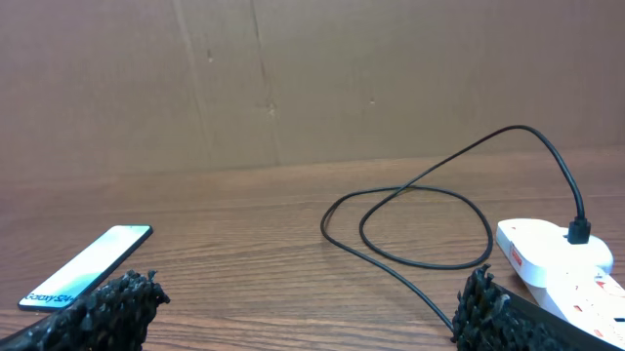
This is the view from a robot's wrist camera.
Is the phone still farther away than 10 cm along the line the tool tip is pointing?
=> Yes
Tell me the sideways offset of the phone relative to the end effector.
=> Left by 28.8 cm
